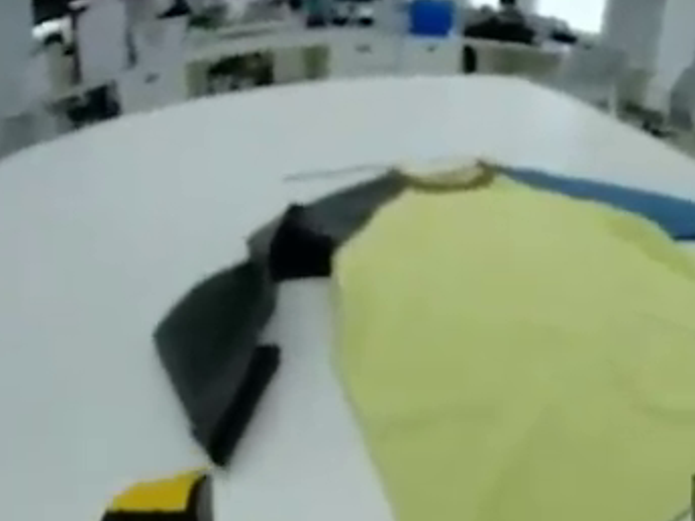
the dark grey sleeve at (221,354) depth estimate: 257mm
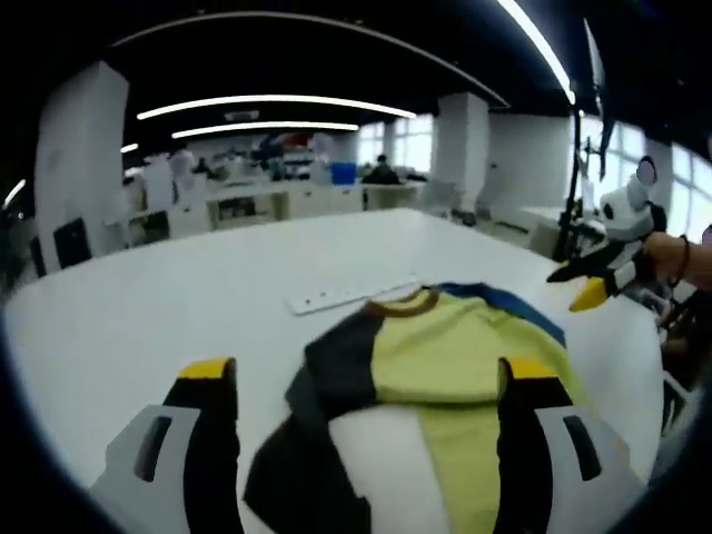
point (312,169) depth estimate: 2786mm
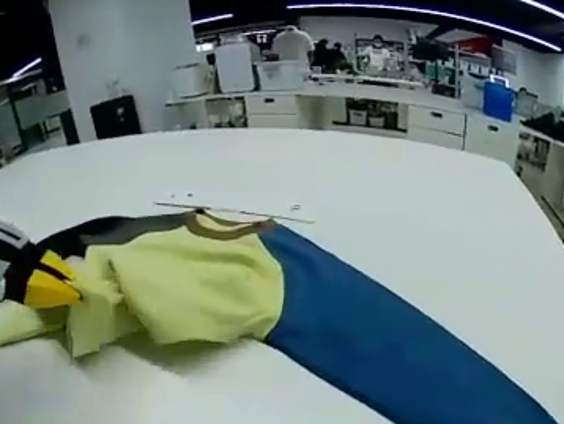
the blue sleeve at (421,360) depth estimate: 251mm
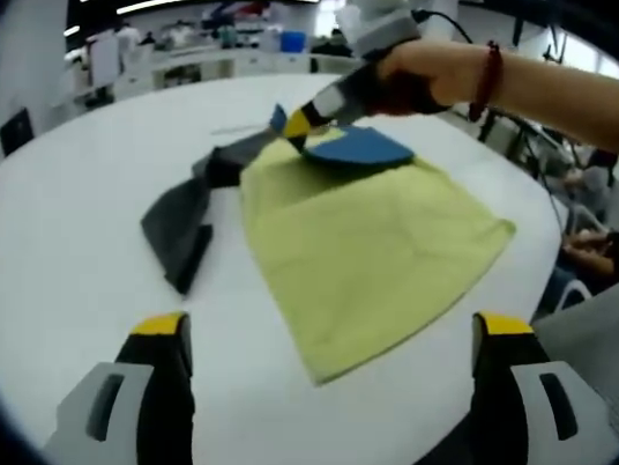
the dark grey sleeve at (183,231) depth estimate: 232mm
